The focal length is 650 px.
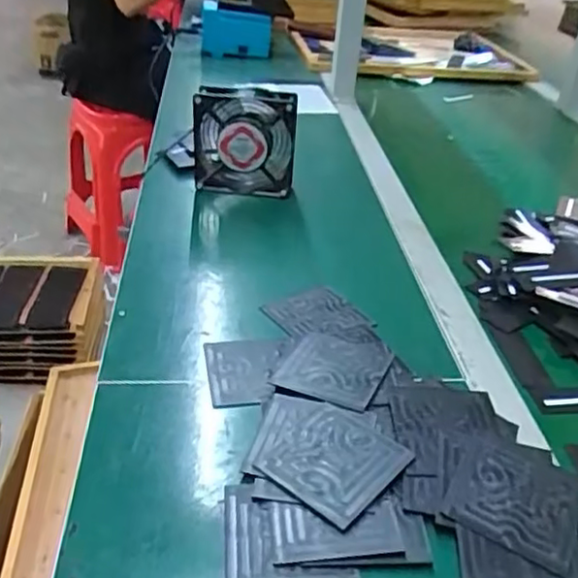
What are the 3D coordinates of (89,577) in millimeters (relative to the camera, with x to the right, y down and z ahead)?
(-115, 167, 369)

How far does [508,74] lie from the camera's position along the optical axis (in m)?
1.425

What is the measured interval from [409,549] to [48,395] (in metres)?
0.931

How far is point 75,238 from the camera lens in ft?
6.819

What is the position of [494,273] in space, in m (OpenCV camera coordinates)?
(0.221, -0.016, 0.704)

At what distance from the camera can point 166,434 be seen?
1.535 feet

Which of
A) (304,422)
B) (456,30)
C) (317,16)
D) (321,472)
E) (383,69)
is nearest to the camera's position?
(321,472)

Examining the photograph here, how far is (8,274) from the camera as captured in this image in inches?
63.54

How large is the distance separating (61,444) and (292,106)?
67.8 cm

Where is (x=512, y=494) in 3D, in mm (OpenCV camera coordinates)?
(146, 135, 423)

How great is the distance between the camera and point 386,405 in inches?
19.11

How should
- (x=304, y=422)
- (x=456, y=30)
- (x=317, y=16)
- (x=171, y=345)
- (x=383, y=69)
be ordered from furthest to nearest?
(x=456, y=30)
(x=317, y=16)
(x=383, y=69)
(x=171, y=345)
(x=304, y=422)

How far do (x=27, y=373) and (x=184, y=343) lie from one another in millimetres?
1065

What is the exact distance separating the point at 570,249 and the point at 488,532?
441 millimetres

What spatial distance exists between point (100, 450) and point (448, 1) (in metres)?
1.682

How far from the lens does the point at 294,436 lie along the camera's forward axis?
460 mm

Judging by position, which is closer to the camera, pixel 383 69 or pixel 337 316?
pixel 337 316

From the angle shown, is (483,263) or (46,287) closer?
(483,263)

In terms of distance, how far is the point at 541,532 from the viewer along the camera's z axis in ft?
1.329

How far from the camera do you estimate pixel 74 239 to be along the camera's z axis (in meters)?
2.076

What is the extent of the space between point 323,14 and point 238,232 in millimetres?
956

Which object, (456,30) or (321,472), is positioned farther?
(456,30)

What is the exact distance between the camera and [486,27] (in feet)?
6.133
